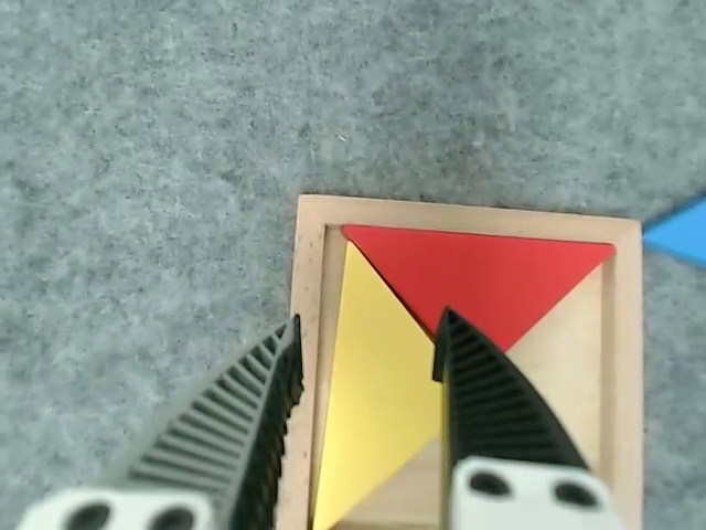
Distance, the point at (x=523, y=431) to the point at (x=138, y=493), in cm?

about 6.3 centimeters

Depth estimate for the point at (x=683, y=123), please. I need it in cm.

about 19.5 centimeters

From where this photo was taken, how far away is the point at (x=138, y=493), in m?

about 0.074 meters

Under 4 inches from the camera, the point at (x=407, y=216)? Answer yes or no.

no

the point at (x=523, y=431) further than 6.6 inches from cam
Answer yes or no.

no

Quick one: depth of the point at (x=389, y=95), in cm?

about 18.5 centimeters

